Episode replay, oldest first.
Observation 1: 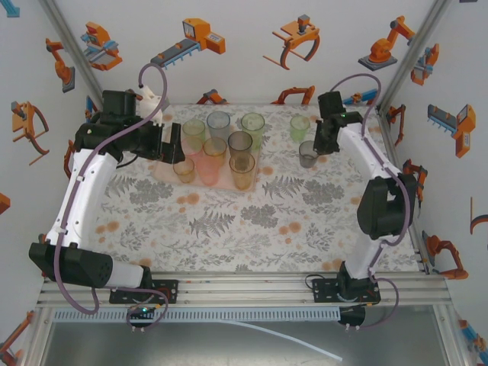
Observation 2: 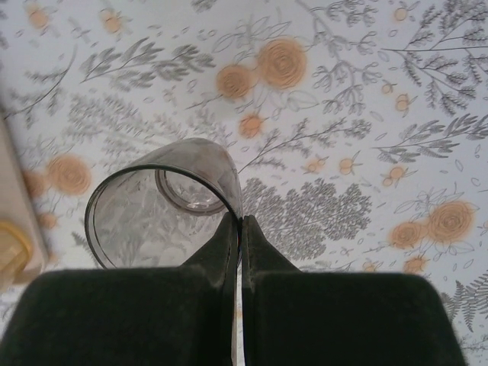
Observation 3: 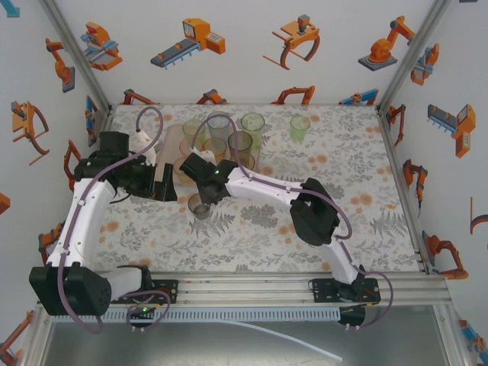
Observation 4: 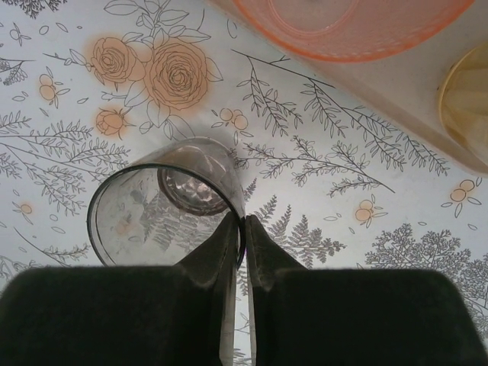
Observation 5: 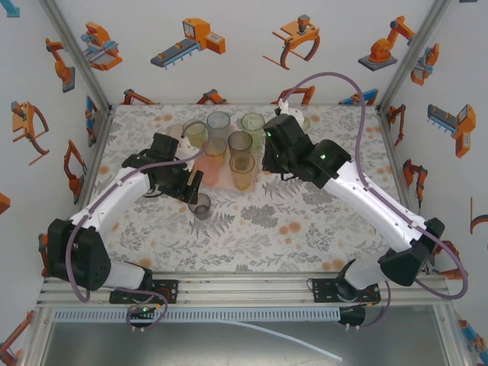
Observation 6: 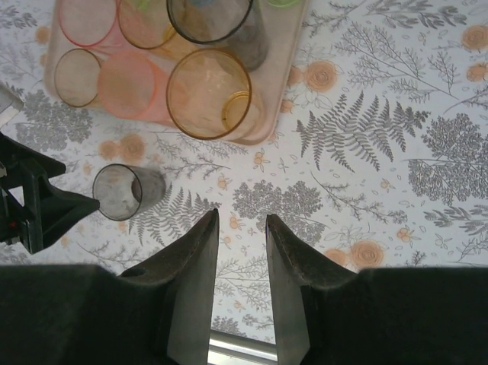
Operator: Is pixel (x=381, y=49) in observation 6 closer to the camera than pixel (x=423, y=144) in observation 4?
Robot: No
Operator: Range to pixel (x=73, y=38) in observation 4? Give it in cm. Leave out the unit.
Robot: 18.3
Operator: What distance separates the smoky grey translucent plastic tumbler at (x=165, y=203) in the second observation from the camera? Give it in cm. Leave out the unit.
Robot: 19.6
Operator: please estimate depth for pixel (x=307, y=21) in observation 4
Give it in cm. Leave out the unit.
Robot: 16.4
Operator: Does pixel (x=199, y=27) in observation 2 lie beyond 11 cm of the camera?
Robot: Yes
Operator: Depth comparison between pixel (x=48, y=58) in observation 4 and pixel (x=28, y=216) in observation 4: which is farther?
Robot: pixel (x=28, y=216) in observation 4
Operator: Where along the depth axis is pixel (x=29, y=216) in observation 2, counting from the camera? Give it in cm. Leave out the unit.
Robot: 28.5
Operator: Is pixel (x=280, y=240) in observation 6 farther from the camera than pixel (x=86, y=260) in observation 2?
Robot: No
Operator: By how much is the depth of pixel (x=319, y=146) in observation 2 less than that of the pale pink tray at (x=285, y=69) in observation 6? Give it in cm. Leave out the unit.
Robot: 12.4
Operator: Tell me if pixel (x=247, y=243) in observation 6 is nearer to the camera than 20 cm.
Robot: No
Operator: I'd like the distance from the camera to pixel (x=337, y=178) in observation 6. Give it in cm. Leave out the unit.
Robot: 38.6
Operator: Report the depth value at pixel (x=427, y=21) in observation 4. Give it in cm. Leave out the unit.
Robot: 15.8
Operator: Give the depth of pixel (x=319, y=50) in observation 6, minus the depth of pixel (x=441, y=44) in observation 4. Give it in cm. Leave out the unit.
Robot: 21.9
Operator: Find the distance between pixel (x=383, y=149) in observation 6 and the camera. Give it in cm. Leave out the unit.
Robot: 37.0
